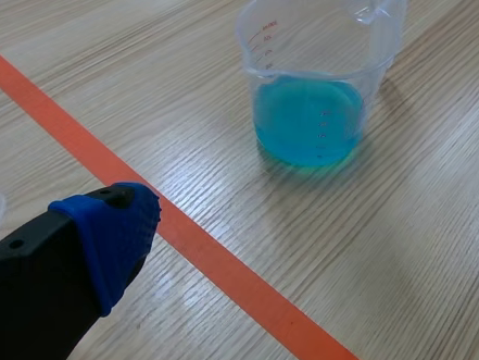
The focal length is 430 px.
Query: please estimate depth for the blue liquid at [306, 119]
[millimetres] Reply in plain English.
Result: The distance between the lens and the blue liquid at [306, 119] is 253 mm.
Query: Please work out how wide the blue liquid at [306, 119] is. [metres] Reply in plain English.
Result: The width of the blue liquid at [306, 119] is 0.069 m.
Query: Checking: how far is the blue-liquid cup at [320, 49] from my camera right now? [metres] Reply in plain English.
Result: The camera is separated from the blue-liquid cup at [320, 49] by 0.306 m.
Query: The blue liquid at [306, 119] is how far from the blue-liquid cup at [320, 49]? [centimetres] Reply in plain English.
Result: The actual distance between the blue-liquid cup at [320, 49] and the blue liquid at [306, 119] is close to 7.9 cm.
